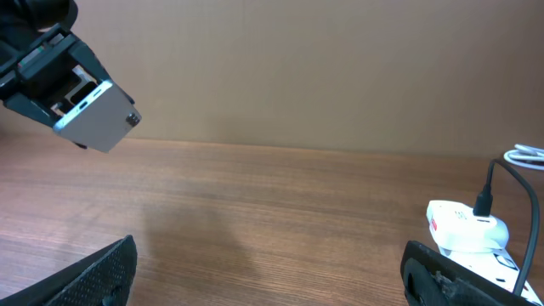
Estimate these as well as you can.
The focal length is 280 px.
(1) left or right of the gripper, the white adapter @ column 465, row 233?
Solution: The answer is right.
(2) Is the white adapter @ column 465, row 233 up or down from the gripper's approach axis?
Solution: Move down.
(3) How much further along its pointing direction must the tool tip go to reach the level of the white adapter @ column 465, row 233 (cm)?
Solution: 15.9 centimetres ahead.
